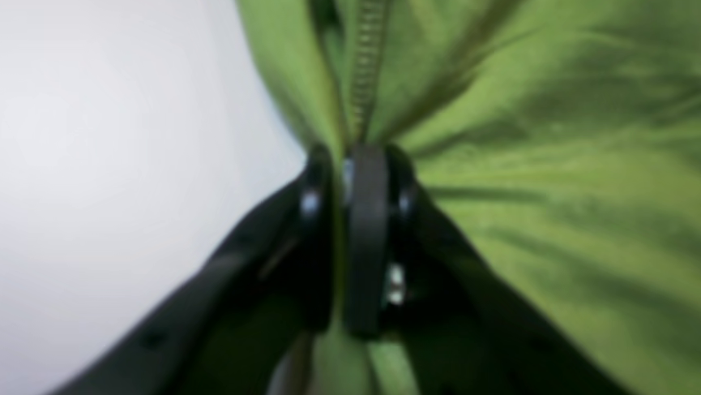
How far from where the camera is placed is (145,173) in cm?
10.1

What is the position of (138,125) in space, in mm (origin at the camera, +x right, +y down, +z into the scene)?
(-50, -17, 102)

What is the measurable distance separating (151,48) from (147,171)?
0.101 ft

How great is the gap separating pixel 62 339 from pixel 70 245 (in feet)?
0.064

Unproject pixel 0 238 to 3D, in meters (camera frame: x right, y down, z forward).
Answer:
(-0.073, 0.009, 0.091)

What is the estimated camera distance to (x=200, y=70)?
108 mm

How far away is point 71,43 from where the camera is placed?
10.2 centimetres

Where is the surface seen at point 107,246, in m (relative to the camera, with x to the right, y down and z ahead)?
(-0.053, 0.011, 0.096)

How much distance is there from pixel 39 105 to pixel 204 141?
0.119 feet

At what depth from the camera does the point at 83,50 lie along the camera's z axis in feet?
0.335

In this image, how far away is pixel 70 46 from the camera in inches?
4.00

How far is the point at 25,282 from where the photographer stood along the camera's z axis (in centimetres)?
9.0

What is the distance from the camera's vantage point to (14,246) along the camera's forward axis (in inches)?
3.58

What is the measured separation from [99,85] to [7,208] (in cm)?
3.3

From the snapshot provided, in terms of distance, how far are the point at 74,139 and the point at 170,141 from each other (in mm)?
20

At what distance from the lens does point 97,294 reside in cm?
9.3

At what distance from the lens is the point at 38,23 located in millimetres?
101
